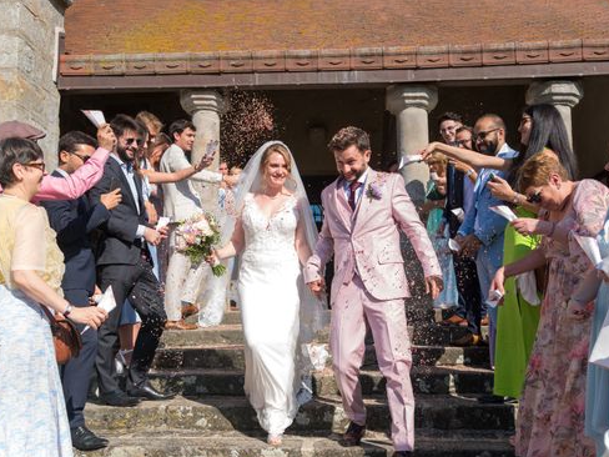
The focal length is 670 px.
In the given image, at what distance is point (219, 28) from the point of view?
10093 mm

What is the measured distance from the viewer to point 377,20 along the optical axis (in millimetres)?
10317

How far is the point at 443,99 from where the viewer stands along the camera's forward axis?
40.7 ft

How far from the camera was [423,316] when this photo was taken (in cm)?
678

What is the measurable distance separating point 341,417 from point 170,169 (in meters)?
3.09

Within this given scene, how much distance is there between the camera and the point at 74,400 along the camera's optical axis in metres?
4.23

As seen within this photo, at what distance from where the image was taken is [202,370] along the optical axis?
5.60m

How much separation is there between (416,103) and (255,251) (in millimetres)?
4790

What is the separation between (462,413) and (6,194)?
3.24 metres

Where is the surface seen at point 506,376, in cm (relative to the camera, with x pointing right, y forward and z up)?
(133, 439, -98)

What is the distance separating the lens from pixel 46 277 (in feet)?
11.3

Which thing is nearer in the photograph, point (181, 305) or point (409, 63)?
point (181, 305)

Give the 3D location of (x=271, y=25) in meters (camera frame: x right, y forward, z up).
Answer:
(-0.50, 10.16, 3.05)

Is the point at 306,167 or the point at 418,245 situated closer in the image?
the point at 418,245

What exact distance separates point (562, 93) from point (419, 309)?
380 cm

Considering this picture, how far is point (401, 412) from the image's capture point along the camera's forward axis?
3.91m

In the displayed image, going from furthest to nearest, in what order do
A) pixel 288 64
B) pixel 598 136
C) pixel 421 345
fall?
pixel 598 136 > pixel 288 64 > pixel 421 345

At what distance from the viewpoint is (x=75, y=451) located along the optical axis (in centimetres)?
424

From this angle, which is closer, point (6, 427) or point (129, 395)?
point (6, 427)

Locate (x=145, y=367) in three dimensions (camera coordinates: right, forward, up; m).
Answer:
(-1.24, 5.18, -1.09)

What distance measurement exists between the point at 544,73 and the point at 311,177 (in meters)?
5.42

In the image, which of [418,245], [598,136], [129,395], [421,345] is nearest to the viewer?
[418,245]

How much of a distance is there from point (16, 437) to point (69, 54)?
670 cm
